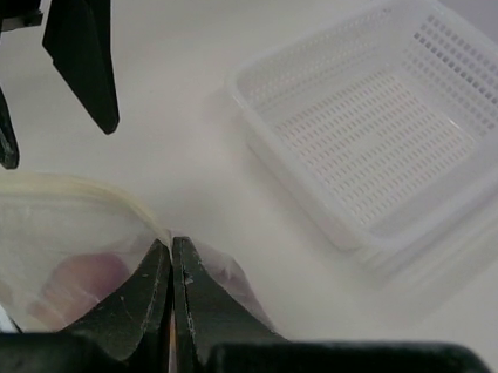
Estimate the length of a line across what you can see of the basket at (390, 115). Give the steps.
Physical size: about 26.8 cm
Opposite edges: (323, 28), (475, 204)
Size in the image = sqrt((475 - 323)^2 + (204 - 28)^2) = 233 px
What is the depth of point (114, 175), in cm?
55.3
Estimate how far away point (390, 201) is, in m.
0.56
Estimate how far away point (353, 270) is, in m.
0.52
